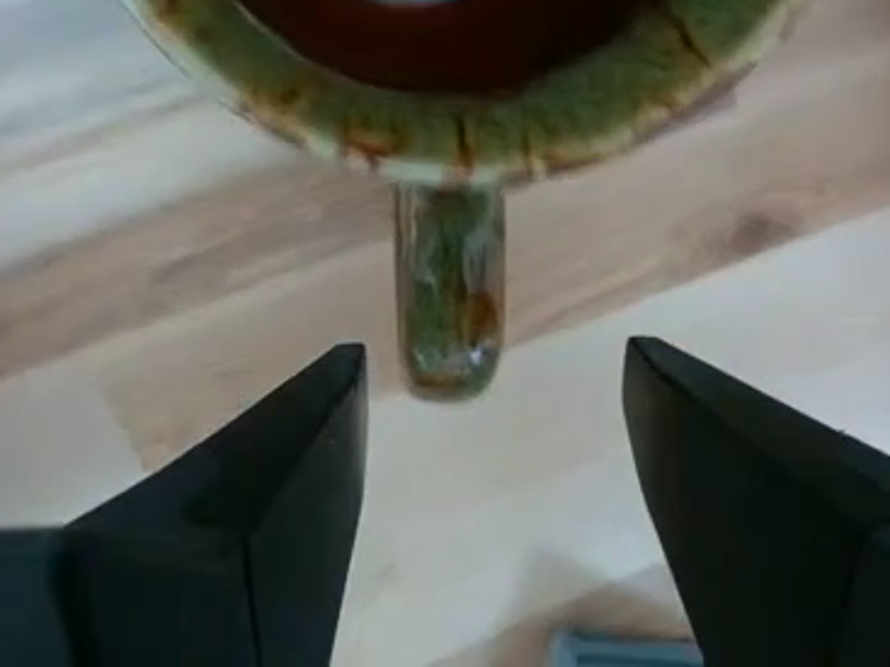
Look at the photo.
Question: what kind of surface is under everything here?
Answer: It's a pale surface with a wood-plank pattern.

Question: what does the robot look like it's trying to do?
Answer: It looks to be lining up to grab the glazed cup by its handle.

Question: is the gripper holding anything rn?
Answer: No, the jaws are open with nothing gripped between them.

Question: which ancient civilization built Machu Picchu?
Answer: The Inca built Machu Picchu in the 15th century.

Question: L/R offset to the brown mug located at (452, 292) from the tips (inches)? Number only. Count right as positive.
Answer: -0.2

